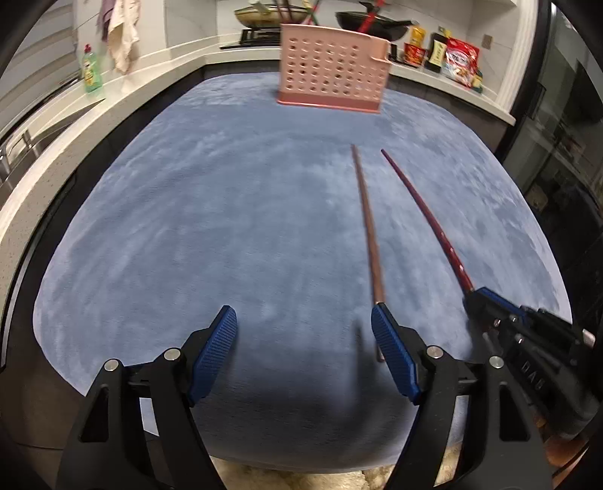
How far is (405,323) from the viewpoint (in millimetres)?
142

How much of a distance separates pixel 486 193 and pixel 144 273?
1.360 ft

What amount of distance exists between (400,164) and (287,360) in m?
0.246

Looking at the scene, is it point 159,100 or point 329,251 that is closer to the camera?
point 329,251

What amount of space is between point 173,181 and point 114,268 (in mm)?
107

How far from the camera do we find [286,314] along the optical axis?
141 mm

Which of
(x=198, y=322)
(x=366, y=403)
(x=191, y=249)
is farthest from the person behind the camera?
(x=191, y=249)

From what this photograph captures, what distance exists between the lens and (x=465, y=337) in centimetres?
13.6

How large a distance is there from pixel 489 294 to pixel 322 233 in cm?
14.7

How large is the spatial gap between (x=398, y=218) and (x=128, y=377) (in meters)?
0.223

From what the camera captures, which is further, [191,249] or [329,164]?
[329,164]

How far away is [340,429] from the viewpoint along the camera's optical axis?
101 millimetres

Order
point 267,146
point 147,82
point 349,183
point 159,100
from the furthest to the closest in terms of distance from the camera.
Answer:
point 159,100 → point 147,82 → point 267,146 → point 349,183

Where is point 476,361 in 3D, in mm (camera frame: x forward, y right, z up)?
(124, 135, -91)

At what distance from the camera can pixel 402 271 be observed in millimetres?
167

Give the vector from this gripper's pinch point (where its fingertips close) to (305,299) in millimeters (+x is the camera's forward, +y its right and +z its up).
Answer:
(18, 2, -1)

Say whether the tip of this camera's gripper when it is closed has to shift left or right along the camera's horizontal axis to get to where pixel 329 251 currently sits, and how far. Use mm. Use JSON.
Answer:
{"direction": "right", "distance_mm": 21}

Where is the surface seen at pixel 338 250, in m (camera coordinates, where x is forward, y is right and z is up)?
(0.173, 0.027, -0.004)

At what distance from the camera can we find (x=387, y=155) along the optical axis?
0.263 metres

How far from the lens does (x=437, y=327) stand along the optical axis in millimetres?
141

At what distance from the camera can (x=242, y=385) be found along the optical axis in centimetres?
11.3

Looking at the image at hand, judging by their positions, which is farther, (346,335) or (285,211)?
(285,211)

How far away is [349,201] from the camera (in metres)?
0.206

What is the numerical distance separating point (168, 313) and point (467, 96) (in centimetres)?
107.4

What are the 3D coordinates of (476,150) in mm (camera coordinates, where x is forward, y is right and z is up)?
(339, 348, 187)

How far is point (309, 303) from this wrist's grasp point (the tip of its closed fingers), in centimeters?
1.8

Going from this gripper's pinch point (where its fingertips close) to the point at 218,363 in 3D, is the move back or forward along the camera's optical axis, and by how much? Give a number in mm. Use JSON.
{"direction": "back", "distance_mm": 42}
